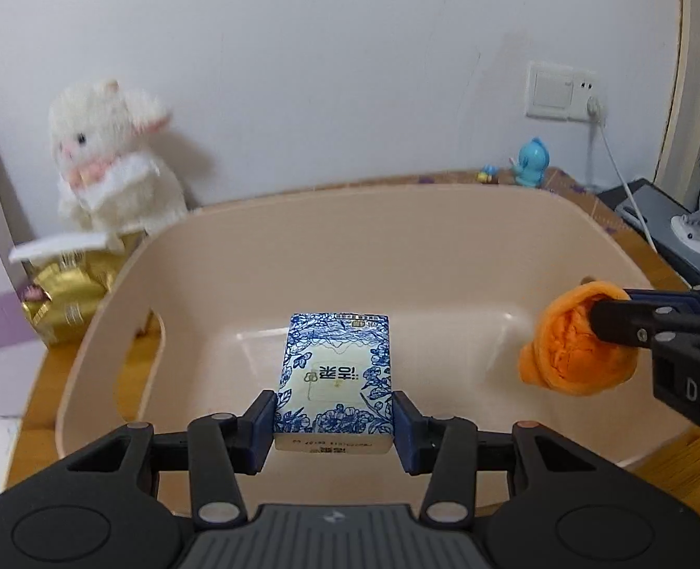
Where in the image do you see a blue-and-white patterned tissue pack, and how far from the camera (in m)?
(336, 378), 0.151 m

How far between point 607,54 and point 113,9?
0.715 meters

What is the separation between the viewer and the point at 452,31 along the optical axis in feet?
1.374

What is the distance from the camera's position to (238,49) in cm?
39.0

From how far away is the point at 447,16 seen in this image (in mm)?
405

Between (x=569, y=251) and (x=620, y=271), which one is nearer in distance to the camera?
(x=620, y=271)

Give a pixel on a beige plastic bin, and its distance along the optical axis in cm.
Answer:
(386, 227), 26.8 cm

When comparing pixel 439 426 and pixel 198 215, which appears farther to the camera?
pixel 198 215

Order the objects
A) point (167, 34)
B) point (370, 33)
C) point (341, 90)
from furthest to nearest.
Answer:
point (341, 90) → point (370, 33) → point (167, 34)

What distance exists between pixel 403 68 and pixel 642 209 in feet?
1.518

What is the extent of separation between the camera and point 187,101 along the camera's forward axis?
415 millimetres

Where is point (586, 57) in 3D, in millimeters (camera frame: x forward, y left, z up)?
(455, -378, 366)

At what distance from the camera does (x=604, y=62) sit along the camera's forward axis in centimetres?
46.1

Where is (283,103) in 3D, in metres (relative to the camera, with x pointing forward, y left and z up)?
(0.446, 0.081, 0.228)

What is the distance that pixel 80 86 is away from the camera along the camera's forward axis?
0.302 metres

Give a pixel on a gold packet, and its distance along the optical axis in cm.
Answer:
(68, 295), 29.9 cm

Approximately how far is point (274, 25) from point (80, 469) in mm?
471

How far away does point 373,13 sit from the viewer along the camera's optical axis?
15.42 inches

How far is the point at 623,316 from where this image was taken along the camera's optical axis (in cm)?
12.5

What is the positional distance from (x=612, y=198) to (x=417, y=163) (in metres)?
0.360

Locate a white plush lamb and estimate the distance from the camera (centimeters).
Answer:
[110, 159], 33.6 centimeters
